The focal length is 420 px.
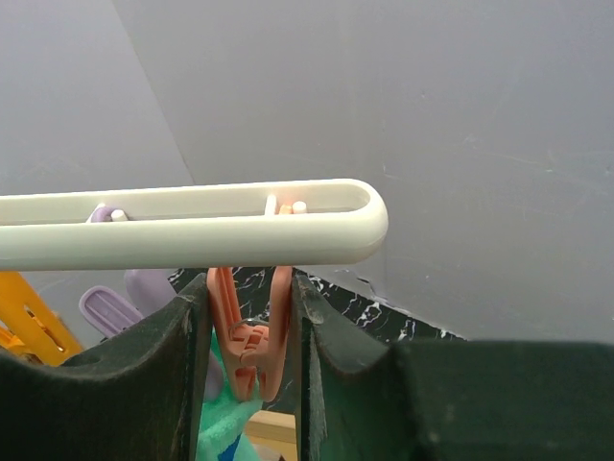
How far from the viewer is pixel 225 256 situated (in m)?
0.110

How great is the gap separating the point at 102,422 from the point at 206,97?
606 mm

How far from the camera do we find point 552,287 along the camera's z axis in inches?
17.89

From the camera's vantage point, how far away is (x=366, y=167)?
51.1cm

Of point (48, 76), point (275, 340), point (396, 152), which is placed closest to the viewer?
point (275, 340)

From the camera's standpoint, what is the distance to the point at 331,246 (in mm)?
108

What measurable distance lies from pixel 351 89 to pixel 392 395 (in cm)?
44.6

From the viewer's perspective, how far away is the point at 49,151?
576mm

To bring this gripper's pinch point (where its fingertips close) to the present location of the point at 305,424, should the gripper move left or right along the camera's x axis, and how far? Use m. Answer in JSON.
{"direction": "right", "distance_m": 0.020}

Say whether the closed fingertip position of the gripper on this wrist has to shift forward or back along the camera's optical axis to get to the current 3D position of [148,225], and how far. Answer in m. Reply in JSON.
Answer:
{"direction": "back", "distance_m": 0.036}

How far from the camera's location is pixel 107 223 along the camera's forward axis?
0.113 m

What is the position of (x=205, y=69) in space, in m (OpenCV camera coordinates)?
(-0.141, -0.222, 0.566)

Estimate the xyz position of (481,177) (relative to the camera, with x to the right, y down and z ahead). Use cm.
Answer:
(17.1, -5.3, 42.6)

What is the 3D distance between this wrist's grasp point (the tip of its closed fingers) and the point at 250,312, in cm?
55.6

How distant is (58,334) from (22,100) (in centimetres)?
51.8

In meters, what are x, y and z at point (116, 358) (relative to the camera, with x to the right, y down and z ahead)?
(-0.034, 0.023, 0.071)

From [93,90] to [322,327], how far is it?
645mm

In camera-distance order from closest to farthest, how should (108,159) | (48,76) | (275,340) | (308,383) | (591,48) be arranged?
(308,383)
(275,340)
(591,48)
(48,76)
(108,159)

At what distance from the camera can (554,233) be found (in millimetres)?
416

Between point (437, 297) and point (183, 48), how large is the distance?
0.485 metres

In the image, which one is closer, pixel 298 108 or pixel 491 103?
pixel 491 103

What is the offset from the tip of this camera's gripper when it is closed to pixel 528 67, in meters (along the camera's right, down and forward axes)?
(0.194, -0.148, 0.195)

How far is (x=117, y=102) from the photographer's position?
2.081ft

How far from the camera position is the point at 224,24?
498 mm

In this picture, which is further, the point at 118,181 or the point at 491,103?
the point at 118,181

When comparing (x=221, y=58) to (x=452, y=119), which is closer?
(x=452, y=119)
